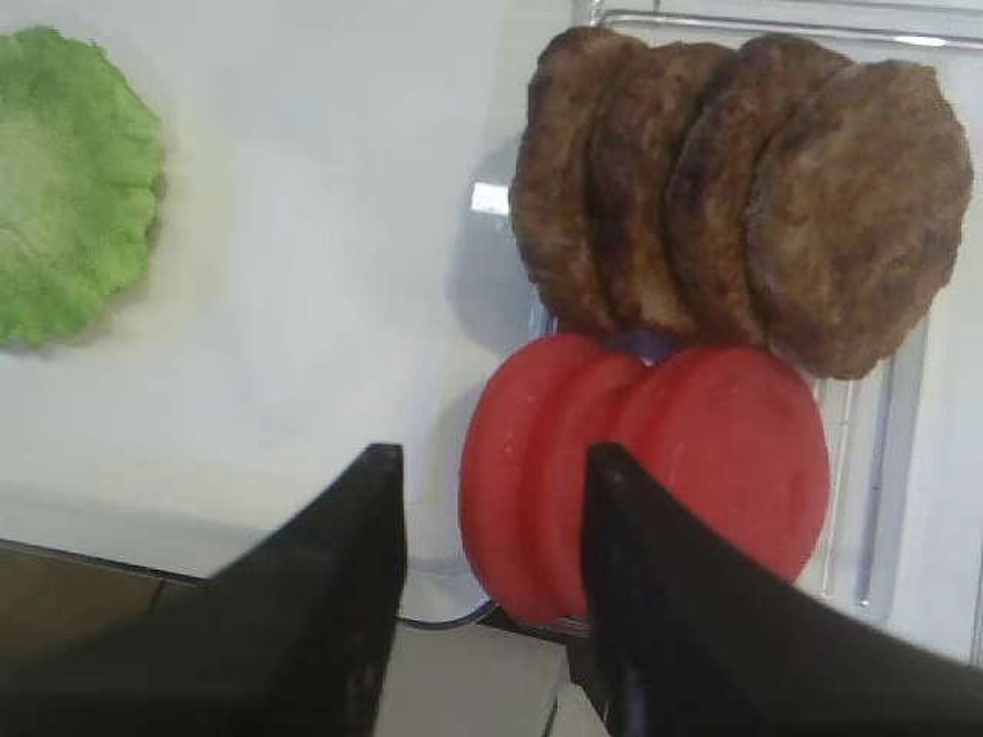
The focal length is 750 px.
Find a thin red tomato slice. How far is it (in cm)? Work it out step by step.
Pixel: (527, 380)
Opposite edges: (500, 603), (543, 340)
Apparent span = √((543 − 500)² + (603 − 340)²) = 266 px
Real span ≈ 7.4 cm
Depth = focal length × real span ÷ apparent span = 750 × 7.4 ÷ 266 = 20.9 cm
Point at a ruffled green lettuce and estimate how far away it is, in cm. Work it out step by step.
Pixel: (80, 138)
Opposite edges: (82, 43), (82, 327)
Apparent span = 327 − 43 = 284 px
Real span ≈ 10.4 cm
Depth = focal length × real span ÷ apparent span = 750 × 10.4 ÷ 284 = 27.5 cm
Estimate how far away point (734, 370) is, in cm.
22.6
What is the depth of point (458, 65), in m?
0.282
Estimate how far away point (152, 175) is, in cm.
27.1
